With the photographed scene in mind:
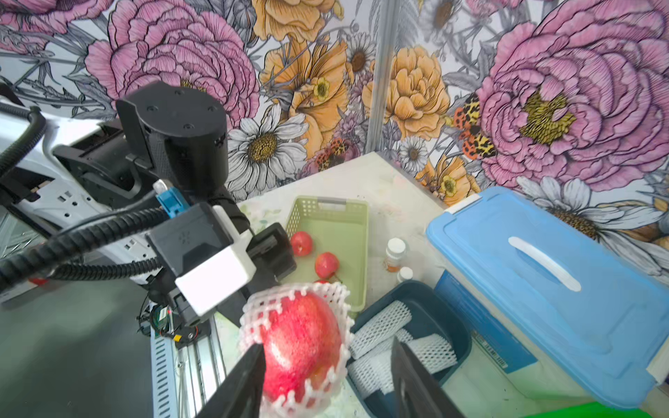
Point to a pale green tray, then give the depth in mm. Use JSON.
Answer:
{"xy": [337, 221], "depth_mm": 699}

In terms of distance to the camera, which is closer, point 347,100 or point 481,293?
point 481,293

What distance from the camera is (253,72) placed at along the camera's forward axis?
61.6 cm

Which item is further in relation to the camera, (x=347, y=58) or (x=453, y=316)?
(x=347, y=58)

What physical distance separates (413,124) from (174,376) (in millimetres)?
888

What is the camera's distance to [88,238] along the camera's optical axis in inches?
4.11

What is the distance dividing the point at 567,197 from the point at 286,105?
72.2cm

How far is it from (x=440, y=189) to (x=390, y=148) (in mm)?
250

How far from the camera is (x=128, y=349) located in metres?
0.498

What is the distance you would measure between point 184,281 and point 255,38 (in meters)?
0.648

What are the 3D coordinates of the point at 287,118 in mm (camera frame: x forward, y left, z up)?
(733, 128, 290)

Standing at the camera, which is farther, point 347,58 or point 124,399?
point 347,58

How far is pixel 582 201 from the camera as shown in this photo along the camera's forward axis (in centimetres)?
47.6

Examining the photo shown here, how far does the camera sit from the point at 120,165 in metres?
0.220

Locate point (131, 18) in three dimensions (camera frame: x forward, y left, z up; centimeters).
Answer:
(45.6, 38.3, 36.5)

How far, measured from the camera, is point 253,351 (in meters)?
0.085

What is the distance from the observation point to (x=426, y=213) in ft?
2.383

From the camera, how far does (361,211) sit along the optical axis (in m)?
0.663

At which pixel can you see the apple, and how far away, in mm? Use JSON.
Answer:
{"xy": [301, 343], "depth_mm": 133}
